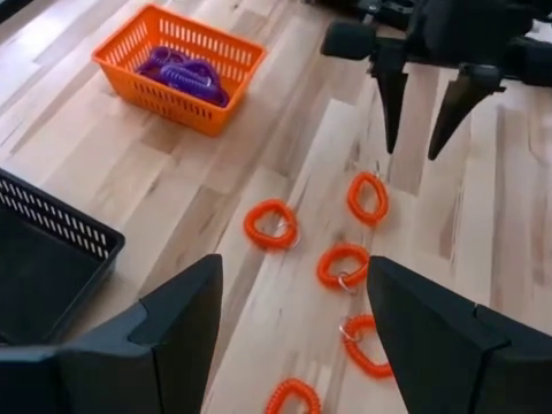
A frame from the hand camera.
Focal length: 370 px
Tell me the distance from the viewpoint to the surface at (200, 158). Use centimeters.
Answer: Its depth is about 39.9 cm.
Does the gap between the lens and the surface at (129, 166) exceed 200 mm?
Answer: Yes.
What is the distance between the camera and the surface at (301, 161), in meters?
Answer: The surface at (301, 161) sits about 0.421 m away.
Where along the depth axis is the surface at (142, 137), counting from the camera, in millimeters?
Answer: That's 400 mm.
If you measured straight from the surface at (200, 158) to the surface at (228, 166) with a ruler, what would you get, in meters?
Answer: About 0.031 m, straight-line.
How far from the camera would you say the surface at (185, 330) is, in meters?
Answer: Around 0.070 m.
